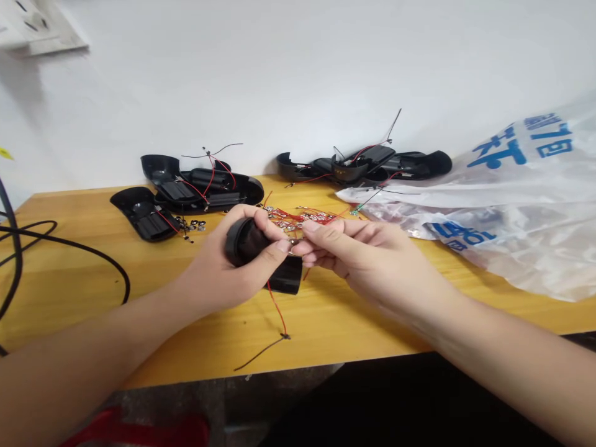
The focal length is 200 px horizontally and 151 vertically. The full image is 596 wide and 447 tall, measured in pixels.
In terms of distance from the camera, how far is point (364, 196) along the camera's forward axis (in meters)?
0.35

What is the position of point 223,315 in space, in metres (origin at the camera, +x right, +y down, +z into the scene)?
(-0.085, 0.139, 0.215)

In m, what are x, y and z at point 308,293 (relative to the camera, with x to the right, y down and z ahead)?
(0.011, 0.111, 0.241)

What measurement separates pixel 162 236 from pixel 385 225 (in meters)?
0.28

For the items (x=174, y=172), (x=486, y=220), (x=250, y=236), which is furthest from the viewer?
(x=174, y=172)

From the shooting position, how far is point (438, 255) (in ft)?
1.00

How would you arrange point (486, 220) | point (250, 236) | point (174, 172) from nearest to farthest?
1. point (250, 236)
2. point (486, 220)
3. point (174, 172)

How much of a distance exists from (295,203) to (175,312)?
0.890 ft

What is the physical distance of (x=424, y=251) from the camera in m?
0.31

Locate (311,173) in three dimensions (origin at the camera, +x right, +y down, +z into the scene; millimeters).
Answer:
(24, -126, 389)

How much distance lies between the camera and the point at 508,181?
0.27m

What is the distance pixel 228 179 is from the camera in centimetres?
32.4

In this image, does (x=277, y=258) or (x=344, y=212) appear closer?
(x=277, y=258)

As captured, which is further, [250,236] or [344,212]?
[344,212]

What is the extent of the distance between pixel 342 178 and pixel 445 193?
0.14 m

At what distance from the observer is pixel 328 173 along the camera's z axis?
1.241 ft

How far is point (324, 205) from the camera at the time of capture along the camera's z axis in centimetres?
35.7

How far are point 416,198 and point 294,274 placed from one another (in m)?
0.23

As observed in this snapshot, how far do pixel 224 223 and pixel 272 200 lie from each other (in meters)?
0.20

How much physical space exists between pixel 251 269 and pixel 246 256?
0.56 inches

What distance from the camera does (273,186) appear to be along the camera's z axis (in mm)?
388

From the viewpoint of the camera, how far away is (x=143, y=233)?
0.25m

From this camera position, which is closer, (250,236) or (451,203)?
(250,236)
